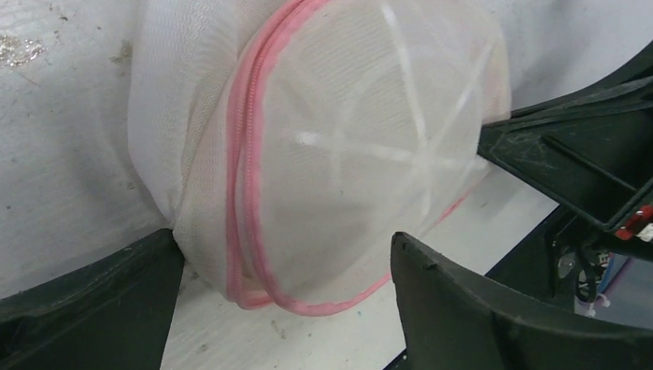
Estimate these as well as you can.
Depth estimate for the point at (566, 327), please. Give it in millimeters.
66 mm

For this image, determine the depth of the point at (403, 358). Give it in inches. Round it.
10 in

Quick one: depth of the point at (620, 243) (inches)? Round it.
15 in

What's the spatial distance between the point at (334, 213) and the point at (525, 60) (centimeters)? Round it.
21 cm

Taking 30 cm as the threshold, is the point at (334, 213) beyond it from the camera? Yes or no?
no

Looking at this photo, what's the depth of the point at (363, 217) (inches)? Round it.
7 in

